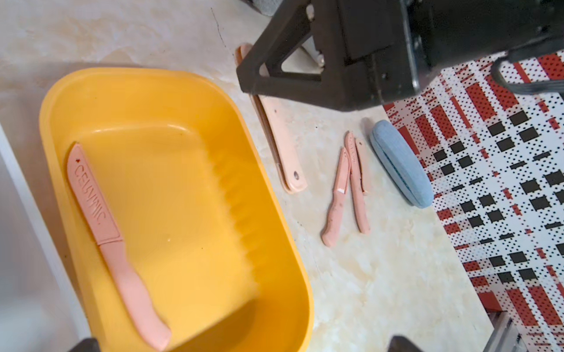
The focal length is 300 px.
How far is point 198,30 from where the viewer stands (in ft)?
1.26

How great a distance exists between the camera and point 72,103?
0.20 m

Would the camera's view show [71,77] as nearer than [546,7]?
No

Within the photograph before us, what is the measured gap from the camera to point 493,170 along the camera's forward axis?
2.015ft

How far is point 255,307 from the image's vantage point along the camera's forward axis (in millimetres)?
282

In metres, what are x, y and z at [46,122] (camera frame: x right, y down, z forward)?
(-0.148, -0.032, 0.167)

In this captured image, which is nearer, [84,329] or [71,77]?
[84,329]

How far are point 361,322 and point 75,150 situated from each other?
13.94 inches

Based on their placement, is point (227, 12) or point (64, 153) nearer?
point (64, 153)

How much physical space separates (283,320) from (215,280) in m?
0.07

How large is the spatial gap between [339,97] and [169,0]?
1.108 feet

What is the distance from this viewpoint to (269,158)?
378 millimetres

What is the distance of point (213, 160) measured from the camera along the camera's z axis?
0.31 metres

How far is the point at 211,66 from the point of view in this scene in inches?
14.62

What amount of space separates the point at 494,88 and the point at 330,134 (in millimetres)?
332

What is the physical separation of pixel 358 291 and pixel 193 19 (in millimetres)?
393

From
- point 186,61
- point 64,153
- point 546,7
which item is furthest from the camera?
point 186,61

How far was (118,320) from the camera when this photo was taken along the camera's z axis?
204 mm

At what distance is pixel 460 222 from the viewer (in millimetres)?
663

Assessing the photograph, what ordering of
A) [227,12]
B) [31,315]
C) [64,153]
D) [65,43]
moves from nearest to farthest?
[31,315], [64,153], [65,43], [227,12]

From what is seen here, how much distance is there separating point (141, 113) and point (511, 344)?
2.336 feet

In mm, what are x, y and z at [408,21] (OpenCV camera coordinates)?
(44, -52, 116)

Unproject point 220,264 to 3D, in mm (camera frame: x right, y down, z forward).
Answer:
(-60, 80, 278)
